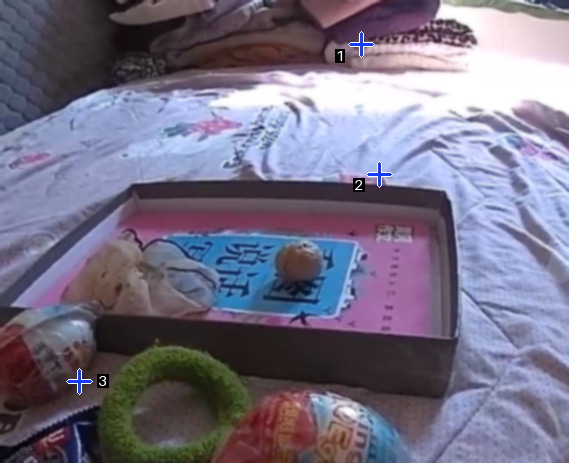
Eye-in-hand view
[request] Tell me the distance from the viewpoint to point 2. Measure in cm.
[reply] 56.7 cm
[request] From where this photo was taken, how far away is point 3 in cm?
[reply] 28.3 cm
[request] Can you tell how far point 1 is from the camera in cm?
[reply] 126.6 cm
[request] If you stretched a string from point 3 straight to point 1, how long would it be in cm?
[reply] 117.8 cm
